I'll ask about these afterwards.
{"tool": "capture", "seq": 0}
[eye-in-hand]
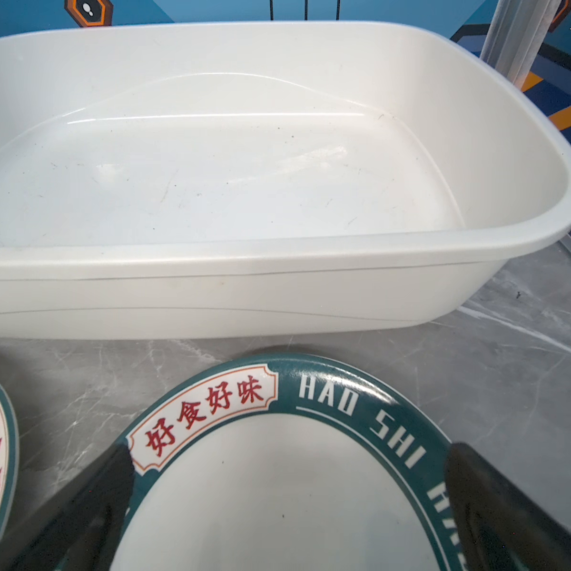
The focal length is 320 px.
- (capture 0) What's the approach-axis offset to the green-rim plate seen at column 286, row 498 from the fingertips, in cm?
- about 2.8cm
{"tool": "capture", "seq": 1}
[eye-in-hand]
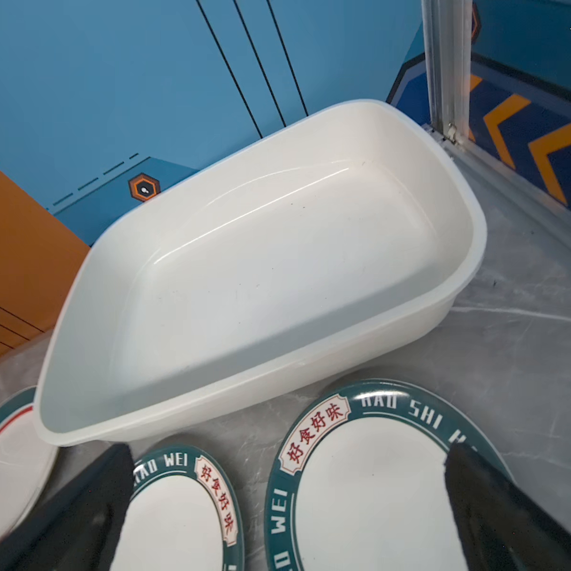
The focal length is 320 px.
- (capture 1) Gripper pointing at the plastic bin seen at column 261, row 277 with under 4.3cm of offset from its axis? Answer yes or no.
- no
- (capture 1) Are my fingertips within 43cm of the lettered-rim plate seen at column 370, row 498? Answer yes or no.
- yes
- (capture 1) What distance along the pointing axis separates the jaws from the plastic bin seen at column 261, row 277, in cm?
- about 31.6cm
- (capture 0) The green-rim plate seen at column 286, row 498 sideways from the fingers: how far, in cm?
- right 0.1cm
